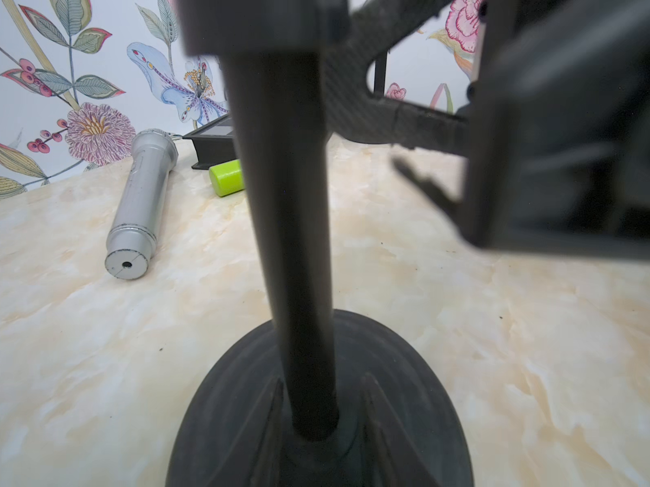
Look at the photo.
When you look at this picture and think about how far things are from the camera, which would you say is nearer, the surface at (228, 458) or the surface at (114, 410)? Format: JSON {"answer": "surface at (228, 458)"}
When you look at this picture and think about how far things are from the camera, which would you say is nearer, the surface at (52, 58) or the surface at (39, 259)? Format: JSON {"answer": "surface at (39, 259)"}
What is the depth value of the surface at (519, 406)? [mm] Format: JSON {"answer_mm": 126}
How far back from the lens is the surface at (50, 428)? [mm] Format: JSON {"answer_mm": 127}
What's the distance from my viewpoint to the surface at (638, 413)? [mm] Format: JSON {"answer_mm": 122}
